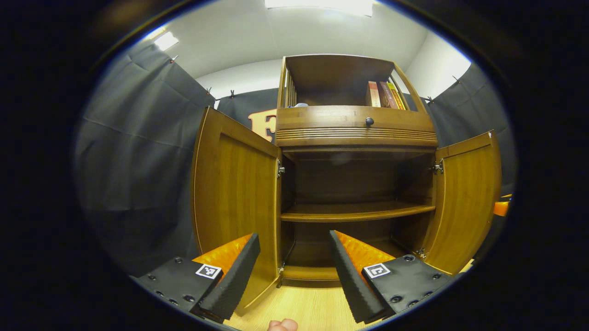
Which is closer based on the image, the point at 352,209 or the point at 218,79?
the point at 352,209

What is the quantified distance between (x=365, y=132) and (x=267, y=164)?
0.973 feet

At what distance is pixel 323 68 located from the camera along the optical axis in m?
0.613

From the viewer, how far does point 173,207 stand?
59.8 cm

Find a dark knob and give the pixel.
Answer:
(369,121)

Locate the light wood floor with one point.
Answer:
[317,308]

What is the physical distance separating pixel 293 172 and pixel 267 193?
13.43 inches

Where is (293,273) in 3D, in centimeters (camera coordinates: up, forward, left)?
(-45.0, 41.3, 0.1)

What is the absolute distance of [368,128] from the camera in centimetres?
38.6

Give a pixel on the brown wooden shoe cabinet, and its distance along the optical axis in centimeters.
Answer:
(354, 134), 39.1 centimeters

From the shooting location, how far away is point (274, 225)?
0.365 m

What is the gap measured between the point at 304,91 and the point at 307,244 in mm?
1045

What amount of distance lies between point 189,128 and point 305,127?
0.814 m

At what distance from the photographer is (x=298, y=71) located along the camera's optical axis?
2.141 feet

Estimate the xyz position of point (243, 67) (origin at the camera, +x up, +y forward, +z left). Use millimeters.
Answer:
(1551, 1478, 687)

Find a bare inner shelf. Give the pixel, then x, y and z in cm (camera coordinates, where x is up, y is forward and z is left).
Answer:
(354,212), at (-16.9, 44.0, -20.1)

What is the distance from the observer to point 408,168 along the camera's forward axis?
1.765 feet

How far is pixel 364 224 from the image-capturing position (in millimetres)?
669

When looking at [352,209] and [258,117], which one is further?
[258,117]

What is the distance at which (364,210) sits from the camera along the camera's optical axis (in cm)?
44.8

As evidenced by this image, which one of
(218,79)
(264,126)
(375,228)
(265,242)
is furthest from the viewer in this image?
(218,79)
